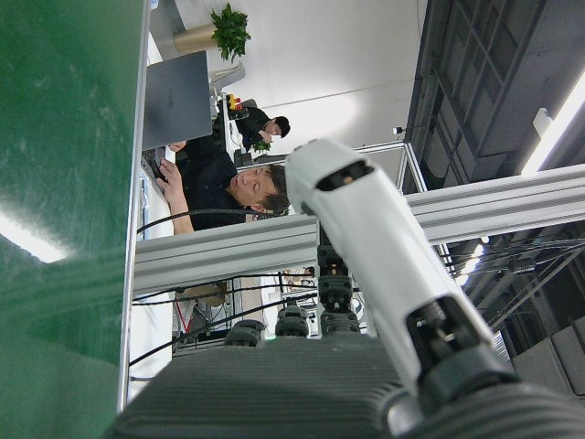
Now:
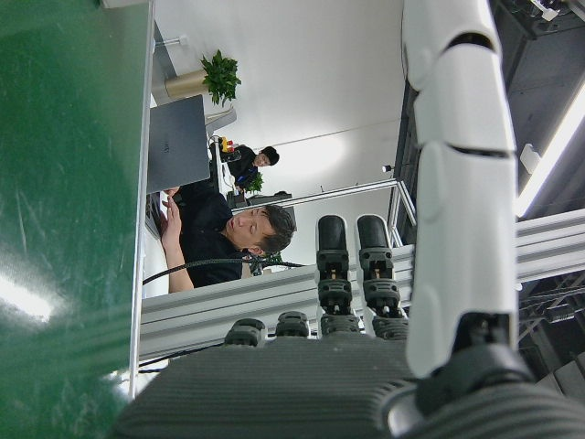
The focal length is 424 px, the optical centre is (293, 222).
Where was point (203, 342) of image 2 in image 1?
[203, 278]
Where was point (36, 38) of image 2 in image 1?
out of view
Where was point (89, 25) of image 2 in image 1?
out of view
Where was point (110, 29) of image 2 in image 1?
out of view
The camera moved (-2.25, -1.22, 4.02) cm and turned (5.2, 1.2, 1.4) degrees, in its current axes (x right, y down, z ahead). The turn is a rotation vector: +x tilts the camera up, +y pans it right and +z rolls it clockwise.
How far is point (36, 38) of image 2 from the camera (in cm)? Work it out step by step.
In image 1: out of view, so can't triangulate
Depth by eye: about 24.6 cm
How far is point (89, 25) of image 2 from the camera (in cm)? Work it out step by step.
In image 1: out of view, so can't triangulate
Depth by eye: about 33.8 cm
